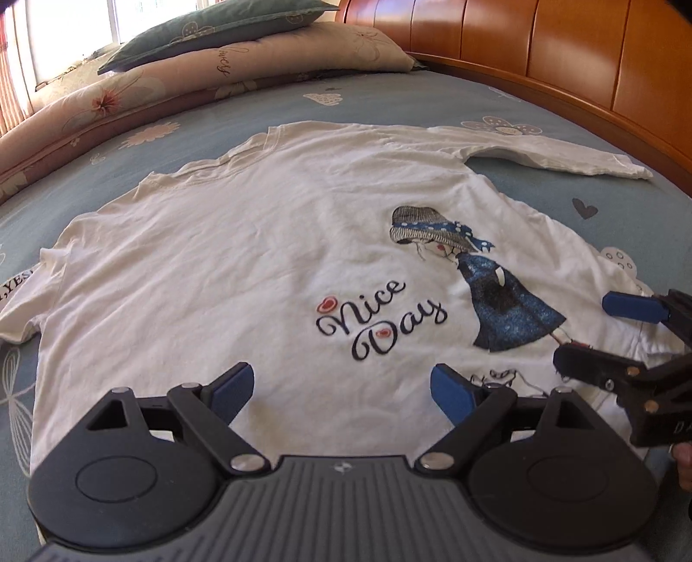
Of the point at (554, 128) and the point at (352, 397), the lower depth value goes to the point at (352, 397).
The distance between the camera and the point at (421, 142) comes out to 380 mm.
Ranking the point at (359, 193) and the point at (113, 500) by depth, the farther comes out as the point at (359, 193).
